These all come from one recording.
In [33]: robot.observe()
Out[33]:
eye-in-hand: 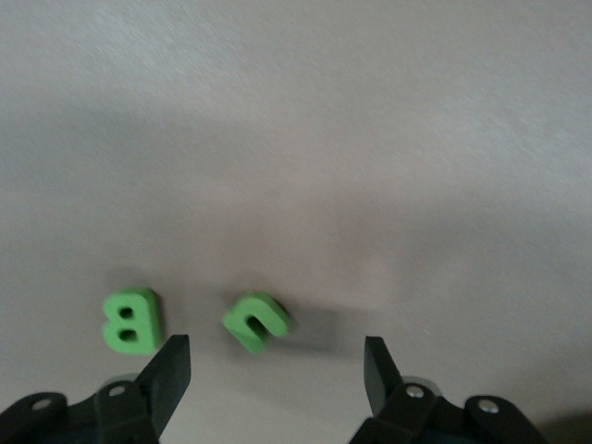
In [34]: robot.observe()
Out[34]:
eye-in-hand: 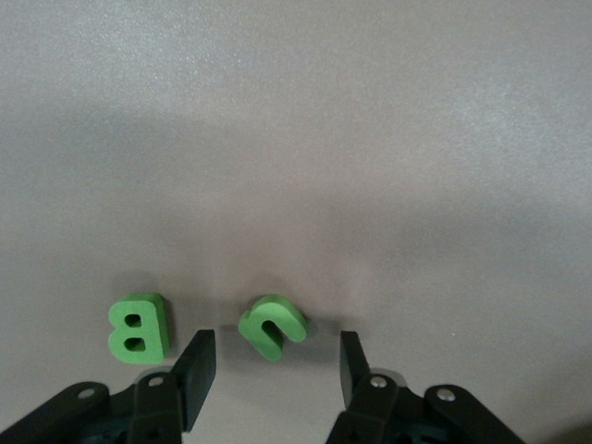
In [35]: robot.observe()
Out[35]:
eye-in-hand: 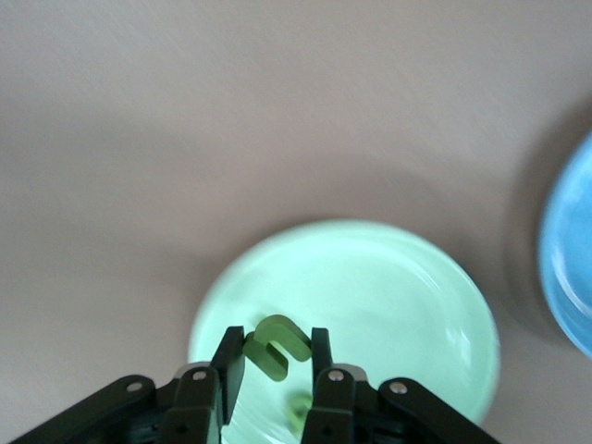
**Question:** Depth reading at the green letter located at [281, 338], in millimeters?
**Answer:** 149

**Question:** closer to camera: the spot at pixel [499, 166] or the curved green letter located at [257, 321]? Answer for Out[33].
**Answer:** spot at pixel [499, 166]

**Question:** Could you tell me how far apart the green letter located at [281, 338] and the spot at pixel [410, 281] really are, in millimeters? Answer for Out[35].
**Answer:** 123

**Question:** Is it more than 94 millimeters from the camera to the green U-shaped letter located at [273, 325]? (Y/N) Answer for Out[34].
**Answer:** Y.

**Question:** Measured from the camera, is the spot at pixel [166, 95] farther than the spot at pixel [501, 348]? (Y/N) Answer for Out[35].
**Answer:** N.

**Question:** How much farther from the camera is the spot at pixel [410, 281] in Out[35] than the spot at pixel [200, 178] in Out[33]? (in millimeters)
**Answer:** 83

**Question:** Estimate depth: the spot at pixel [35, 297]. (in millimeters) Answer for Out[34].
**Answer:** 166

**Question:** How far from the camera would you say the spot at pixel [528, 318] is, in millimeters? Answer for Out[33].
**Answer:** 161

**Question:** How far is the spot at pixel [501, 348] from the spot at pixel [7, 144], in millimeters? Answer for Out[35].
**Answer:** 361

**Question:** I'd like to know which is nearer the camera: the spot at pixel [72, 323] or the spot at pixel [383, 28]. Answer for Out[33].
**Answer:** spot at pixel [383, 28]

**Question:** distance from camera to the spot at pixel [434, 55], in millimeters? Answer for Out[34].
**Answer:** 133

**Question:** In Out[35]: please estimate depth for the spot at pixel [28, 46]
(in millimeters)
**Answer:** 210

